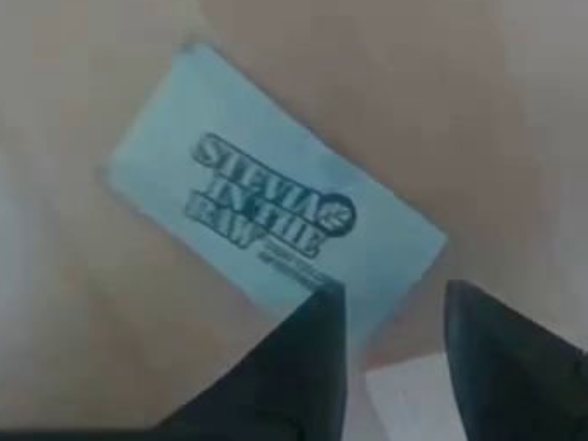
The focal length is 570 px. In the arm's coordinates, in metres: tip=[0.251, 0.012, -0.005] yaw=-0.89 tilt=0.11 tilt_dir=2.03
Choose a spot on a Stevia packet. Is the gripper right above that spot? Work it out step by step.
Stevia packet: pixel (278, 209)
Going straight down, the gripper lands at: (391, 295)
Offset right in the picture: about -0.023 m
Offset up in the picture: about 0.018 m
Picture right, in the arm's axes = (cos(yaw), sin(yaw)) = (cos(-0.89), sin(-0.89)) = (0.629, -0.777)
Picture up, in the arm's axes = (-sin(yaw), cos(yaw)) = (0.777, 0.629)
Move = offset right * picture right + offset up * picture up = -0.023 * (0.629, -0.777) + 0.018 * (0.777, 0.629) = (0.000, 0.029) m
Target = tip + move = (0.251, 0.012) + (0.000, 0.029) = (0.251, 0.041) m
Distance to move = sqrt(0.000^2 + 0.029^2) = 0.029 m
Lined up (within 0.02 m)? 0.029 >= 0.02, so no
